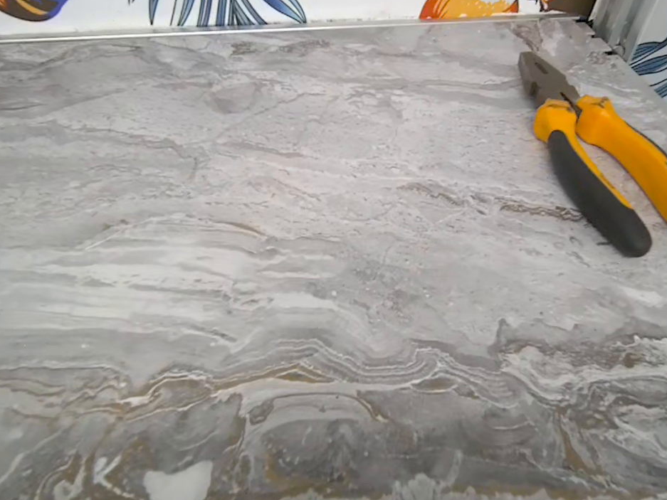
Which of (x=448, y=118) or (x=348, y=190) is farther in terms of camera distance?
(x=448, y=118)

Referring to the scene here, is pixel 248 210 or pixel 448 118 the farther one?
pixel 448 118

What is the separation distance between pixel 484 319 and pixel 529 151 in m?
0.127

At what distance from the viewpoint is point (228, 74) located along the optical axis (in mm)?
339

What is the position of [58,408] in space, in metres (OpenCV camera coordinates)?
(-0.097, 0.054, 0.180)

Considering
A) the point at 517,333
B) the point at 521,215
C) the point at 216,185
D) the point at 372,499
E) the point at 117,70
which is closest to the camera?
the point at 372,499

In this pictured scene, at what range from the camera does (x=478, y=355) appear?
0.615 ft

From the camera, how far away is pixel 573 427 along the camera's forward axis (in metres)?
0.166

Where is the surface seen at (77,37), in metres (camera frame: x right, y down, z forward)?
(-0.184, -0.144, 0.378)

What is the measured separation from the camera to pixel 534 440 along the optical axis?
16.4cm

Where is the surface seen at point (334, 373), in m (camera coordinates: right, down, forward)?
(0.001, 0.045, 0.185)

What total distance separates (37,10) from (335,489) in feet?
1.319

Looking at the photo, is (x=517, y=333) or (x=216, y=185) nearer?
(x=517, y=333)

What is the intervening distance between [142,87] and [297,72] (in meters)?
0.100

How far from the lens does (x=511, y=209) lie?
0.801 feet

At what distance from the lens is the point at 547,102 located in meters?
0.279

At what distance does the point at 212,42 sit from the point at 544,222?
269mm

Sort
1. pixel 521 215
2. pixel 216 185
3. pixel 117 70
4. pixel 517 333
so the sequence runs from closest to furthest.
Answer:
pixel 517 333
pixel 521 215
pixel 216 185
pixel 117 70

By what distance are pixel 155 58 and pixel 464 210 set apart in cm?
24.2

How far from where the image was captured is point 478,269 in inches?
8.58

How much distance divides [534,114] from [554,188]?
7.4 cm

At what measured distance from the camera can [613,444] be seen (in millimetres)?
161

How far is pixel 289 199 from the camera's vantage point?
0.827ft
